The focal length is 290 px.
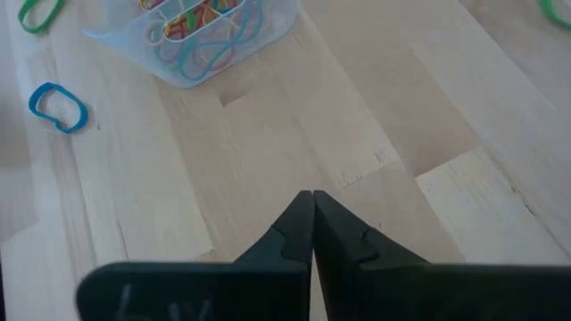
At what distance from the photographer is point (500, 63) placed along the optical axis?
0.614ft

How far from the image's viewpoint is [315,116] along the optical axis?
20.9 centimetres

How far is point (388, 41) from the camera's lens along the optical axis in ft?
0.689

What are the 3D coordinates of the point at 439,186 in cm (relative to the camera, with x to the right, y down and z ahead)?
(9.5, 1.6, 17.8)

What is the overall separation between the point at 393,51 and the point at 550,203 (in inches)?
5.25

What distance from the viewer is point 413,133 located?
190 mm

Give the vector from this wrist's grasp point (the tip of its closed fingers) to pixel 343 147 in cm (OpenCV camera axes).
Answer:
(2.9, -2.8, 8.9)

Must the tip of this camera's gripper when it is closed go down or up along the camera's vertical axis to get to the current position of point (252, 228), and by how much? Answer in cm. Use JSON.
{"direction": "down", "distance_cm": 2.8}

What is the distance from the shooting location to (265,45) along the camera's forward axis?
0.235 metres

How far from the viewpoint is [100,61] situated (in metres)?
0.276

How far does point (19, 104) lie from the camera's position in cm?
28.8

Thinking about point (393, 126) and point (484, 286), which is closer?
point (484, 286)

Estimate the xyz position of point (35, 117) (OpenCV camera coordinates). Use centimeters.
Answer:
(-24.2, -4.2, 27.8)

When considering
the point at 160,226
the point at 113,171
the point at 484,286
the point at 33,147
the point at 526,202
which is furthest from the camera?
the point at 33,147

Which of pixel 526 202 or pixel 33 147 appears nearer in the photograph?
pixel 526 202

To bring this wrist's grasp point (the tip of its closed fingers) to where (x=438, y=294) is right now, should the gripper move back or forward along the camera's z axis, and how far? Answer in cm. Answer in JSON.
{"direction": "back", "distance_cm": 7.4}

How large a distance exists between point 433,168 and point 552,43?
11.1 centimetres

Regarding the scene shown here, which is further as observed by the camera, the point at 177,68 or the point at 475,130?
the point at 177,68

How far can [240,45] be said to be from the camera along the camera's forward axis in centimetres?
23.1

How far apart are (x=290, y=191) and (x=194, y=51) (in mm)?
132

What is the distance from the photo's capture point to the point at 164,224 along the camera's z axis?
21.7 cm

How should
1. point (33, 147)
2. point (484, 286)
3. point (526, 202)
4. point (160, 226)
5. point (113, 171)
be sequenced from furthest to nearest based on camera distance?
point (33, 147)
point (113, 171)
point (160, 226)
point (526, 202)
point (484, 286)

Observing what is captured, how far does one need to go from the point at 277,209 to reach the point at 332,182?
0.041 metres

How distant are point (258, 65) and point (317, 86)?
0.053 m

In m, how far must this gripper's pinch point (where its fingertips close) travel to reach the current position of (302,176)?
0.092

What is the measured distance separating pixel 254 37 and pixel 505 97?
0.594ft

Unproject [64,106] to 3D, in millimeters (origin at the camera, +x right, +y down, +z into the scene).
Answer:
(-209, -51, 272)
